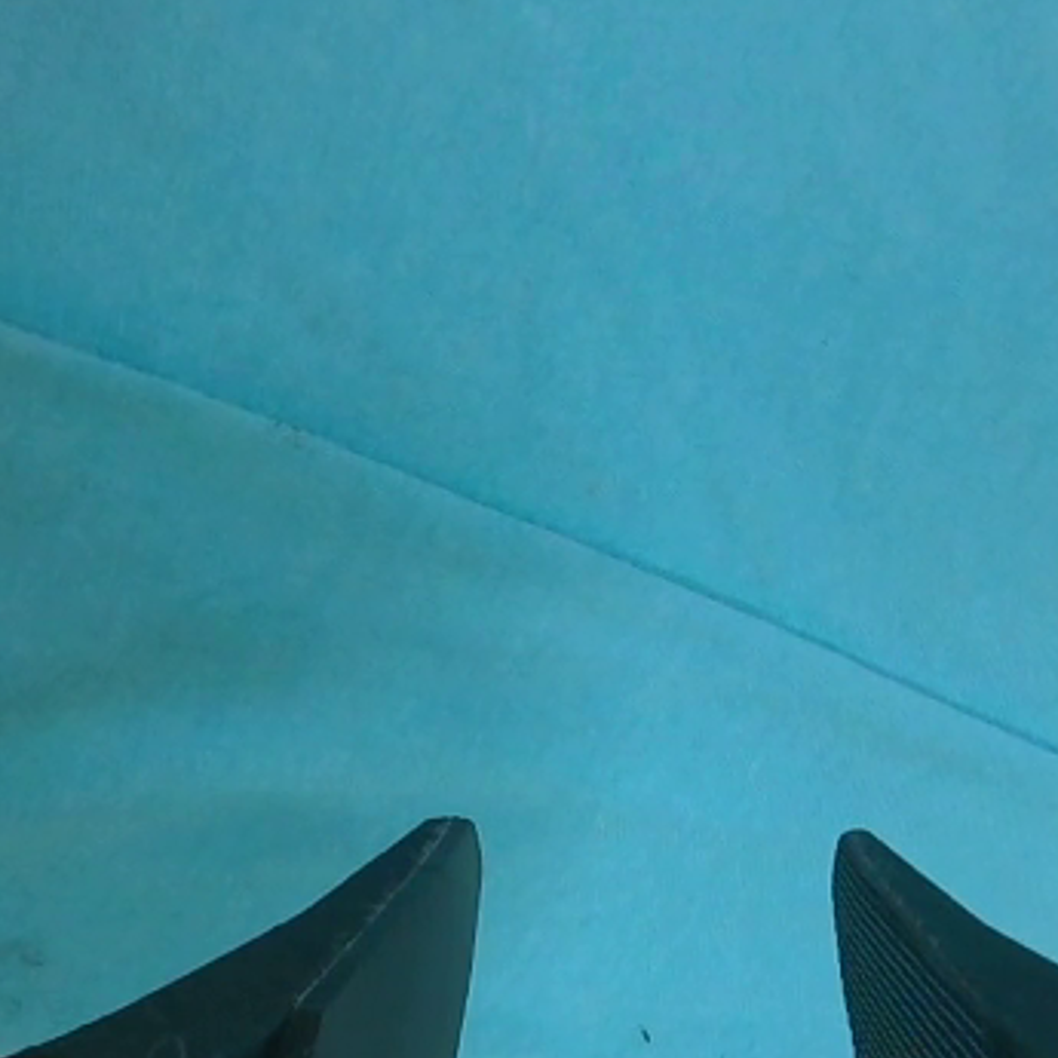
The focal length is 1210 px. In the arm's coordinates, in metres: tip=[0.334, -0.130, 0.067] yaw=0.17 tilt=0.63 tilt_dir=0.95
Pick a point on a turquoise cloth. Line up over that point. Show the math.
Turquoise cloth: at (1038, 418)
Spot straight below the gripper: (502, 694)
Gap right in the image ~ 0.102 m
Gap up in the image ~ 0.034 m
Image right, in the arm's axes = (cos(yaw), sin(yaw)) = (cos(0.17), sin(0.17)) = (0.986, 0.169)
Image up, in the arm's axes = (-sin(yaw), cos(yaw)) = (-0.169, 0.986)
Move = gap right * image right + gap up * image up = 0.102 * (0.986, 0.169) + 0.034 * (-0.169, 0.986) = (0.095, 0.051) m
Target = tip + move = (0.334, -0.130) + (0.095, 0.051) = (0.429, -0.079) m
Distance to move = sqrt(0.095**2 + 0.051**2) = 0.108 m
Lined up already (within 0.02 m)? 0.108 >= 0.02, so no
